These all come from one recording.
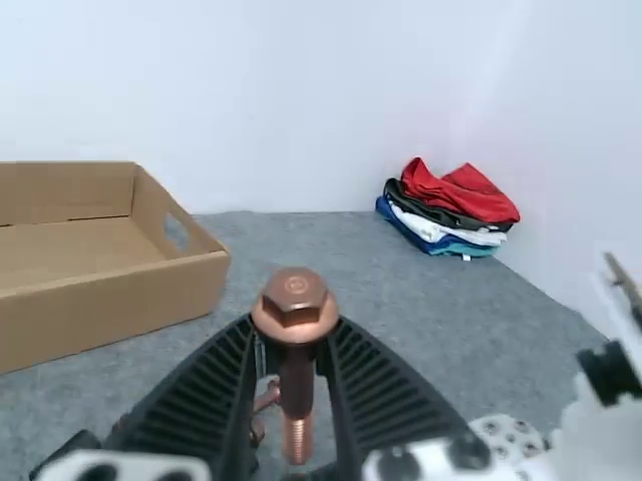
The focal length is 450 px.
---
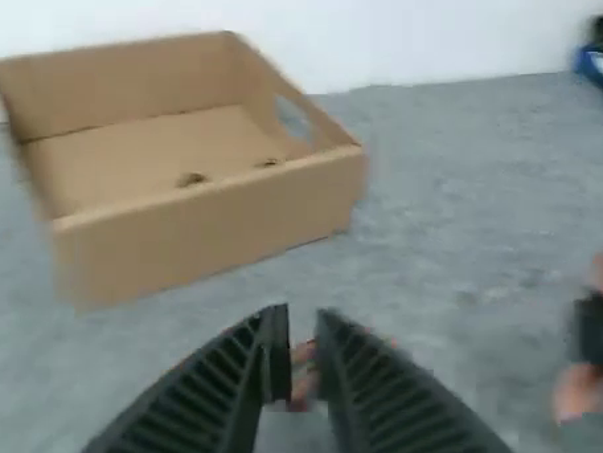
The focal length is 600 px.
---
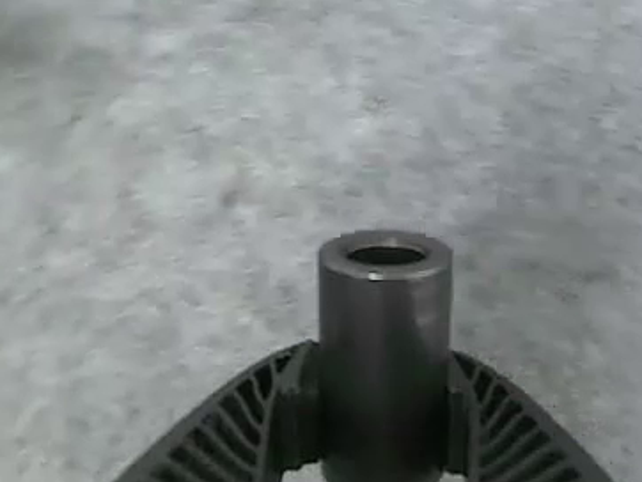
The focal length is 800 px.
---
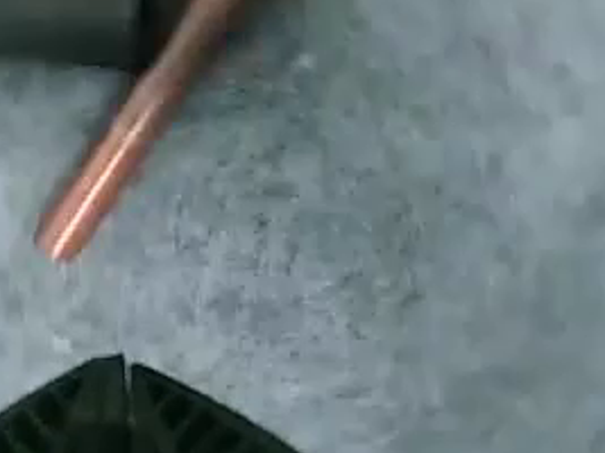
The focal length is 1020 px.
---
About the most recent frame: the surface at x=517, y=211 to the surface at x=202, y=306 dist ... 6.2 centimetres
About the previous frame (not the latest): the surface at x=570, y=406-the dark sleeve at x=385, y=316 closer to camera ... The dark sleeve at x=385, y=316
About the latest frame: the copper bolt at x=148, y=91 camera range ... 18.2 centimetres
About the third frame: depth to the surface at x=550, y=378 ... 21.9 centimetres
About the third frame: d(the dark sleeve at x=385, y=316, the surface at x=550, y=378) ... 11.9 centimetres
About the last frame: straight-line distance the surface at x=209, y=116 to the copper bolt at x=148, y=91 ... 1.5 centimetres
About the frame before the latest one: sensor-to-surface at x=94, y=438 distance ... 22.6 centimetres
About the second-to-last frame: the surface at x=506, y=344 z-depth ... 22.4 centimetres
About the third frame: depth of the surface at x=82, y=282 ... 24.2 centimetres
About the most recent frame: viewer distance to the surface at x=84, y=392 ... 12.1 centimetres
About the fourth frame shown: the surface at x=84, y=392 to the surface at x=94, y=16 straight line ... 8.0 centimetres
